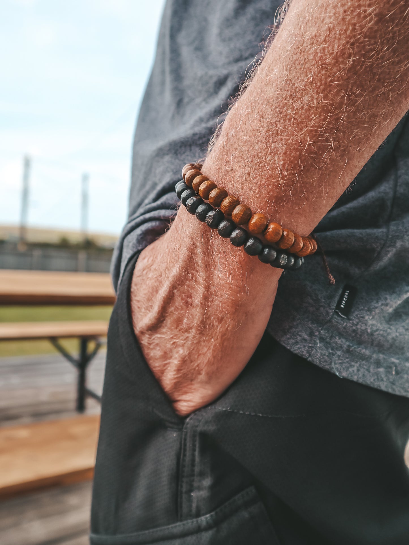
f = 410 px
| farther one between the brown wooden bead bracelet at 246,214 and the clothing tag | The clothing tag. |
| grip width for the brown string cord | 0.2 cm. |
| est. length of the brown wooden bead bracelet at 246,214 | 7.1 cm. |
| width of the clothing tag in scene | 0.8 cm. |
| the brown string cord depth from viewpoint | 21.7 cm. |
